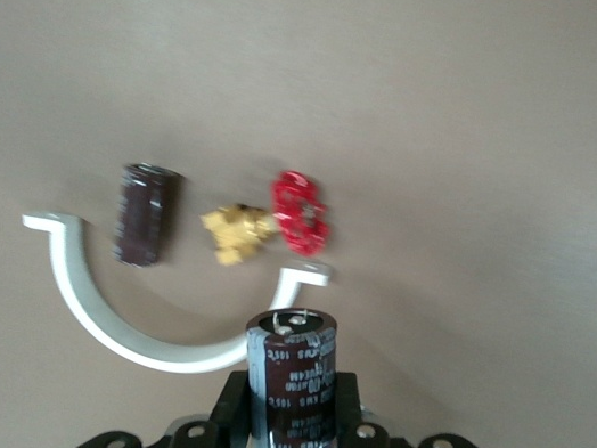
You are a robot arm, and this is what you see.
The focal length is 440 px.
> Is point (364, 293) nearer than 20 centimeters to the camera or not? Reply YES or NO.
NO
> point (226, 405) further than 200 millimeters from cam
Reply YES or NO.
NO
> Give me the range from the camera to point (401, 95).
27.0 centimeters
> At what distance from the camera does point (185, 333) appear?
31.9 centimeters
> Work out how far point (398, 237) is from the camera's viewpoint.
28.6 centimeters
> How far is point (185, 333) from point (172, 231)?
7.5 centimeters
